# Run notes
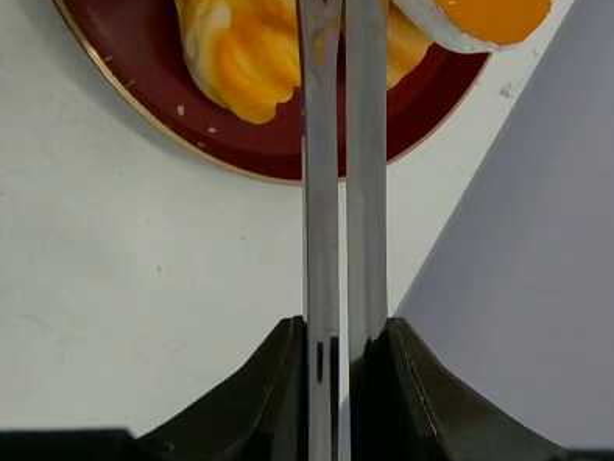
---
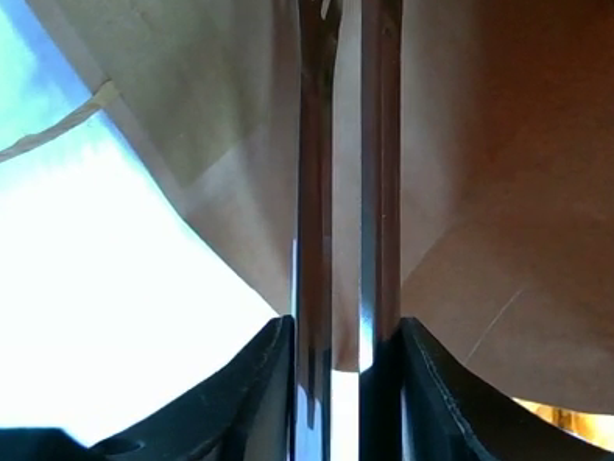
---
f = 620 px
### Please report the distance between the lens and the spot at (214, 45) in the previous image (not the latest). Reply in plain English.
Somewhere near 24.5cm.

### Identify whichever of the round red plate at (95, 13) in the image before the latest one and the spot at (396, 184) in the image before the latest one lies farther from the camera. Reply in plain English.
The spot at (396, 184) in the image before the latest one is more distant.

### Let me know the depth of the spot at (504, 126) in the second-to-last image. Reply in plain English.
It's 45.4cm away.

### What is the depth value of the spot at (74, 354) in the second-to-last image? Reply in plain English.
I'd estimate 28.0cm.

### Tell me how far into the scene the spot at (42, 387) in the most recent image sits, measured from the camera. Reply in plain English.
About 24.1cm.

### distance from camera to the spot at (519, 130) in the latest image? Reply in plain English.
I'd say 23.8cm.

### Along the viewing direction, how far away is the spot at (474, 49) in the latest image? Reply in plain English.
It's roughly 24.1cm from the lens.

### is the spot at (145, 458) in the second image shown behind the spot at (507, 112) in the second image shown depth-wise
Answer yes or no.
no

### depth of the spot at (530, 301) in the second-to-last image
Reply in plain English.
42.9cm.

